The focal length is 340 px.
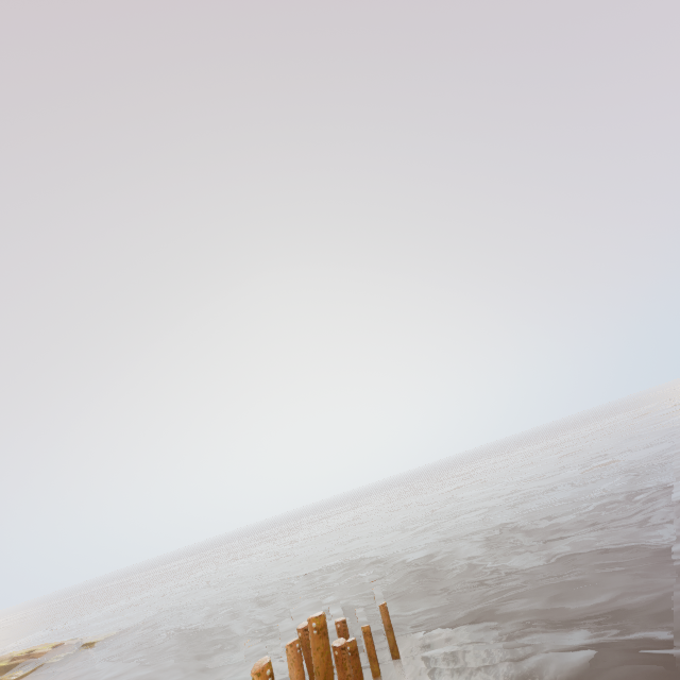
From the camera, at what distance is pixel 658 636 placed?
6.89 meters

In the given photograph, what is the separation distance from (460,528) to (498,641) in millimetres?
15395

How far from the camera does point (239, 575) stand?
36062 millimetres

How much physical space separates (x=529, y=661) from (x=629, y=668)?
1.91m

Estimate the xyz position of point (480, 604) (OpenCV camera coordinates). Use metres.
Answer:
(4.53, 8.49, 10.94)

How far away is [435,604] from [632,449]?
96.0 feet

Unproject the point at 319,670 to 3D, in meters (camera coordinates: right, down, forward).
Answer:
(-0.30, 4.81, 4.94)

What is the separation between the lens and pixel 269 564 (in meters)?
36.4

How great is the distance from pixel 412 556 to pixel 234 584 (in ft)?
67.2

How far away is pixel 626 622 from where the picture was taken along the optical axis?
7.68 metres

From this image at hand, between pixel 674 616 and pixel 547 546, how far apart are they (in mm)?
7224

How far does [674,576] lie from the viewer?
8812 millimetres

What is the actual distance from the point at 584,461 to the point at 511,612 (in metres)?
30.3

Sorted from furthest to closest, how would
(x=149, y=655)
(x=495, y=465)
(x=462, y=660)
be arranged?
(x=495, y=465) → (x=149, y=655) → (x=462, y=660)

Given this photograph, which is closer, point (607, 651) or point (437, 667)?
point (607, 651)

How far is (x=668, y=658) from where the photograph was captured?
6277mm

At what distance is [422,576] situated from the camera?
15.6 metres

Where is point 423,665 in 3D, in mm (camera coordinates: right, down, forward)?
(2123, 8291, 8656)

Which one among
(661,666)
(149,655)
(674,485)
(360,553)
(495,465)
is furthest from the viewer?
(495,465)

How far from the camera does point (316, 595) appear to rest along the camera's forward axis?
18422 mm

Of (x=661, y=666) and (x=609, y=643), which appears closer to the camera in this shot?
(x=661, y=666)

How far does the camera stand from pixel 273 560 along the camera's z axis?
3866 cm

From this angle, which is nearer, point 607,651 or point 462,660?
point 607,651
